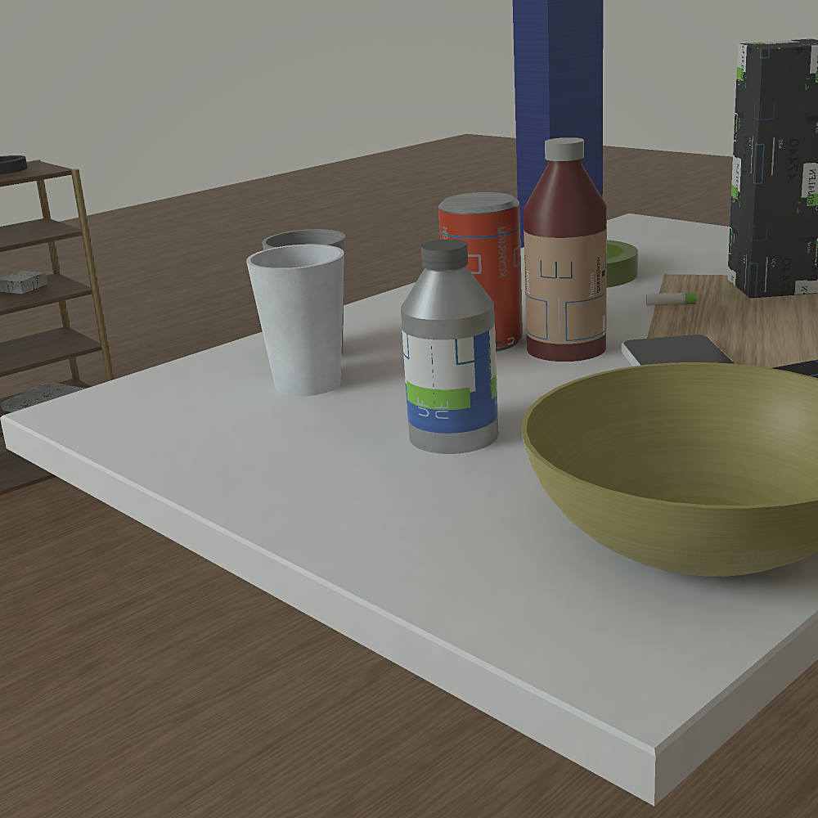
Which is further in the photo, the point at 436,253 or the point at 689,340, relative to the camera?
the point at 689,340

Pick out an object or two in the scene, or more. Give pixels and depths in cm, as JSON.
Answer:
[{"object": "cup", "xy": [301, 315], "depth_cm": 84.3}, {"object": "bowl", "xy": [685, 459], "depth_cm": 69.1}]

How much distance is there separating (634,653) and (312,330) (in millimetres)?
403

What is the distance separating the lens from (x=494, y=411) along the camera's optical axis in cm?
76.6

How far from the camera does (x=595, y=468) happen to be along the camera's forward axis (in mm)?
675

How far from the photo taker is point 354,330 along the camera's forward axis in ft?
3.348

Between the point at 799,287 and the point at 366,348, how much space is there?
402 millimetres

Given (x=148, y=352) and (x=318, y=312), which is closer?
(x=318, y=312)

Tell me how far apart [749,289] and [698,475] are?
405mm

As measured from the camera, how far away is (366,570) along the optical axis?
621 millimetres

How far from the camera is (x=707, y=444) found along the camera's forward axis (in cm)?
69.2

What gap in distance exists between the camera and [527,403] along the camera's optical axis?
83.3 cm

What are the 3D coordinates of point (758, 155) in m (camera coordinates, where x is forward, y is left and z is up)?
(0.989, -0.304, 0.220)

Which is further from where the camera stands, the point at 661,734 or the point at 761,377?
the point at 761,377

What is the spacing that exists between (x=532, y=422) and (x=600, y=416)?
0.230 feet

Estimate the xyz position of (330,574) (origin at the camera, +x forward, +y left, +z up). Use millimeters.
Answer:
(620, 43, -90)

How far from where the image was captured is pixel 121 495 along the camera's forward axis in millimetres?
762

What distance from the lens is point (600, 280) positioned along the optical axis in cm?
89.8
